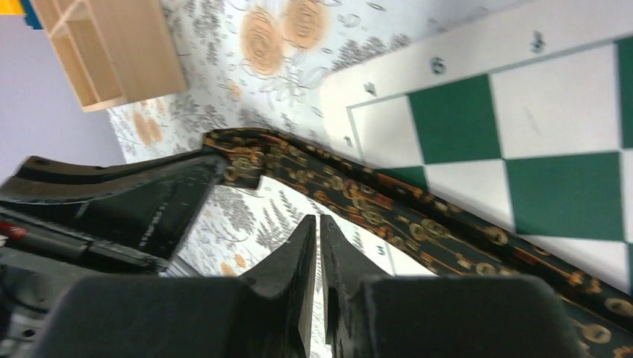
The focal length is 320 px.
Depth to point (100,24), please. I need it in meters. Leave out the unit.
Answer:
0.236
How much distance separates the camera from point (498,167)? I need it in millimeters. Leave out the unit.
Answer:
140
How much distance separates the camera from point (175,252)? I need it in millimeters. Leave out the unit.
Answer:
220
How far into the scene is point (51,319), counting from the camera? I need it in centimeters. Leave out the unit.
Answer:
3.2
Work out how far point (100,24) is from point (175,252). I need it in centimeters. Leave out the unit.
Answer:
17.7
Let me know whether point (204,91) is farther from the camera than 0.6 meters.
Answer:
Nope.
